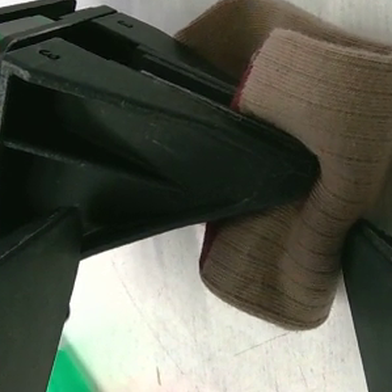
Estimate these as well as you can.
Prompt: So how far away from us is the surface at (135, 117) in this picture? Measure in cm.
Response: 13.0 cm.

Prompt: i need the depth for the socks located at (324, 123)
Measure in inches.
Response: The camera is 4.8 in from the socks located at (324, 123).

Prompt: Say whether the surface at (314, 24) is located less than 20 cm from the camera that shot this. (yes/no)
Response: Yes

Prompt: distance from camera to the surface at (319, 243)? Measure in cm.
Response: I'd say 13.3 cm.

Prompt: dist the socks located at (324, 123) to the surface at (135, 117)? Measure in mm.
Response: Somewhere around 47 mm.

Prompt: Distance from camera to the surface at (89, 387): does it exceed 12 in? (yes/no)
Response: Yes

